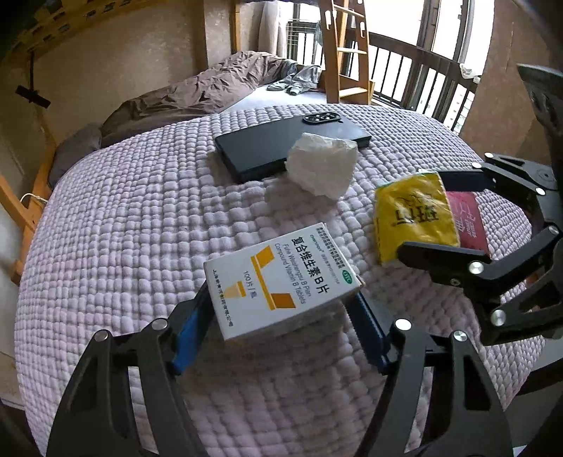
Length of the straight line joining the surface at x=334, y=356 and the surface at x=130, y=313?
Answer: 112 millimetres
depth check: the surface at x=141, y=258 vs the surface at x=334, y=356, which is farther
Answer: The surface at x=141, y=258
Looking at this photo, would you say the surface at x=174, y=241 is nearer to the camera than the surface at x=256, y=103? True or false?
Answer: True
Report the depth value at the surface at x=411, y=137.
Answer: 223 millimetres
